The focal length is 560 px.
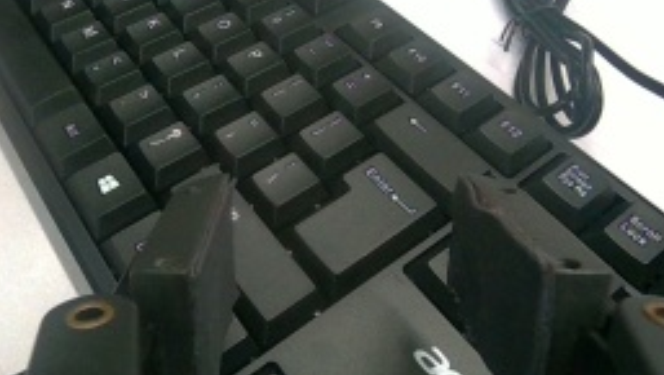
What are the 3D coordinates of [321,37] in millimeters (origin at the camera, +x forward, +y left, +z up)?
(179, 4, 48)

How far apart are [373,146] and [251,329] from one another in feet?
0.204

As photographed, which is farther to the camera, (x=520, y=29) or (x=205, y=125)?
(x=520, y=29)

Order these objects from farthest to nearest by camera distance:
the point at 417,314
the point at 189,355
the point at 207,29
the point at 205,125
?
the point at 207,29 > the point at 205,125 > the point at 417,314 > the point at 189,355

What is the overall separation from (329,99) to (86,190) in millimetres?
73

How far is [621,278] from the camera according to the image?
5.44 inches

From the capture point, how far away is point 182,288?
70 millimetres

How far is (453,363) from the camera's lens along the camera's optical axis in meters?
0.124

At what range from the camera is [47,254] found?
0.495 feet

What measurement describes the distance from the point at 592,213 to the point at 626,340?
0.287 feet

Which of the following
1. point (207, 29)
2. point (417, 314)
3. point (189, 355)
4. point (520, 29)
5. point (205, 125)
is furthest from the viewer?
point (520, 29)

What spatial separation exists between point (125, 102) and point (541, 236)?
12.4cm

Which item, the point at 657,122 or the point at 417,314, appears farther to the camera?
the point at 657,122

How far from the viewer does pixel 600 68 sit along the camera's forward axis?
0.212 m

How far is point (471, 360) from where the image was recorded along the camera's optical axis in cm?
12.4

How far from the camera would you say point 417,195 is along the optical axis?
14.5cm

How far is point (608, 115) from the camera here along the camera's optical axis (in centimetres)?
19.8

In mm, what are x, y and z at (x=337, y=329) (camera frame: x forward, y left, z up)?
(126, -1, -32)

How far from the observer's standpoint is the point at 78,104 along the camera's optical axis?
160mm

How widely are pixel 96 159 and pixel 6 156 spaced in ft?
0.140

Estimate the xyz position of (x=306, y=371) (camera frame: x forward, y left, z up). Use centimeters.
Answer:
(12.1, 0.6, -3.9)

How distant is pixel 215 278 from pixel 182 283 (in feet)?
0.041

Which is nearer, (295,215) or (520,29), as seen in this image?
(295,215)
